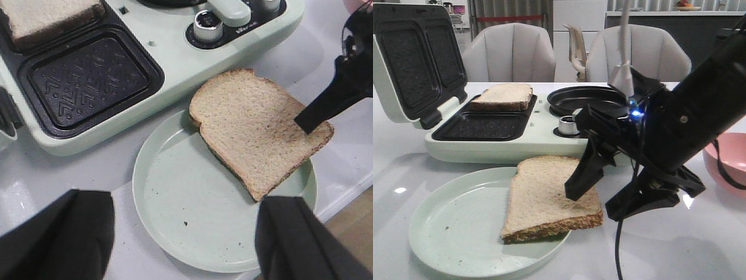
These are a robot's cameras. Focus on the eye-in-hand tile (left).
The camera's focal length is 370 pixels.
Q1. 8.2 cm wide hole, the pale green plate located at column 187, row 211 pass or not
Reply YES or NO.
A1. NO

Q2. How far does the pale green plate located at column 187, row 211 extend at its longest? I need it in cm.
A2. 16.4 cm, roughly.

